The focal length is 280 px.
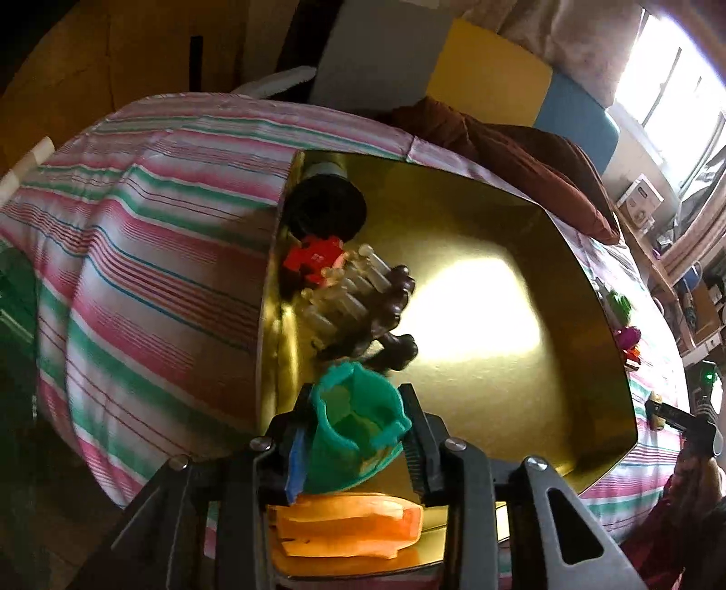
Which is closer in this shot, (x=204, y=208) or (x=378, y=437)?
(x=378, y=437)

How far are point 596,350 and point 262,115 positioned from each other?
0.534 meters

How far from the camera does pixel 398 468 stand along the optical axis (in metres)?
0.147

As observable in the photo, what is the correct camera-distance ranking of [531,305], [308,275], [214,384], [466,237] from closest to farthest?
[214,384], [308,275], [531,305], [466,237]

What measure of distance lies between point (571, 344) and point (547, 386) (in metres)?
0.063

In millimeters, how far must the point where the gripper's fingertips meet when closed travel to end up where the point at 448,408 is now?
79

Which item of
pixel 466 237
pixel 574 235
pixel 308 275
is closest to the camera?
pixel 308 275

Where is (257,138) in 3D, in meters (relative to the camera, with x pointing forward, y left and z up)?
(0.296, 0.130, 0.233)

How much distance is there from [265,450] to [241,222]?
0.199 meters

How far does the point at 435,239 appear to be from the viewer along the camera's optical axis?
255 mm

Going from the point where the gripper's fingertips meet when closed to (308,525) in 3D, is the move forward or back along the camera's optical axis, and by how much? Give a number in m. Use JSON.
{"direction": "back", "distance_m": 0.032}

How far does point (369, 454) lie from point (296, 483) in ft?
0.096

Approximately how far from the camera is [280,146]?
0.291 metres

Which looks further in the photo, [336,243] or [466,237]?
[466,237]

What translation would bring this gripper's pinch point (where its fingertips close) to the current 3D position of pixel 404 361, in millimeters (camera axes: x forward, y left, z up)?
(25, -27, 9)

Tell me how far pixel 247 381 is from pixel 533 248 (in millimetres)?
317

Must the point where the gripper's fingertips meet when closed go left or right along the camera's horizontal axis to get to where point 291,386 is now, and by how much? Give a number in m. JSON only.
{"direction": "left", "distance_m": 0.038}

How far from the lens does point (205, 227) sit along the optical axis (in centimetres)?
20.6

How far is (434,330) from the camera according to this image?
0.662 feet

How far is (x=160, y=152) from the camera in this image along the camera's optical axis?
0.254 metres

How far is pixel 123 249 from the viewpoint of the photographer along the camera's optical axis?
176mm

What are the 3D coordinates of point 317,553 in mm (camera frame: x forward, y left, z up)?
(91, 18, -107)

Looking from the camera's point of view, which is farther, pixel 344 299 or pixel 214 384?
pixel 214 384

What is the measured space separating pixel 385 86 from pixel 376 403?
3.230 feet

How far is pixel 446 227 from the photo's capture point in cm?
27.0

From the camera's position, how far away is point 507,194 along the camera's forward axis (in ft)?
0.813

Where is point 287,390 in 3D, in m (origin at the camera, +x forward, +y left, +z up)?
(0.157, 0.041, -0.043)
